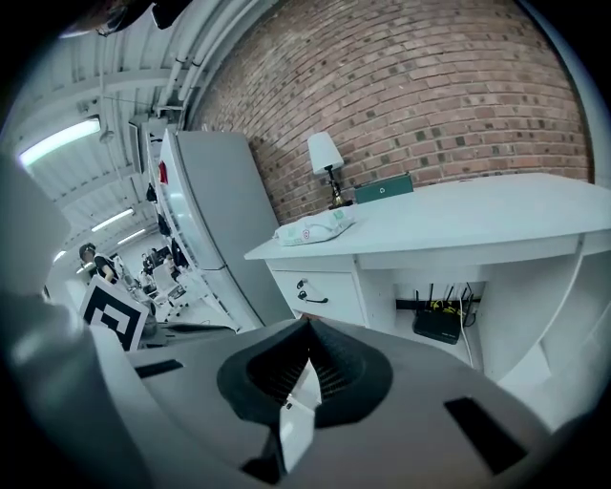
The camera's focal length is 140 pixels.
How much farther from the viewer is the surface at (267, 316) than the surface at (400, 330) (m)? 0.235
How much farther from the viewer is the surface at (309, 160) than the surface at (276, 244) (m)? 0.390
How much farther from the viewer is the surface at (356, 142) than the surface at (376, 258) (m)? 0.367
Using depth, how far is the surface at (267, 316) from the surface at (376, 258) (m)? 0.930
Estimate how far the surface at (400, 330) lies from the surface at (309, 160) in the physical scene. Report lengths in m. 1.199
What distance is the surface at (292, 159) from the camera at (m)? 0.892
The surface at (292, 159) to the surface at (356, 142), how far (m)? 0.435
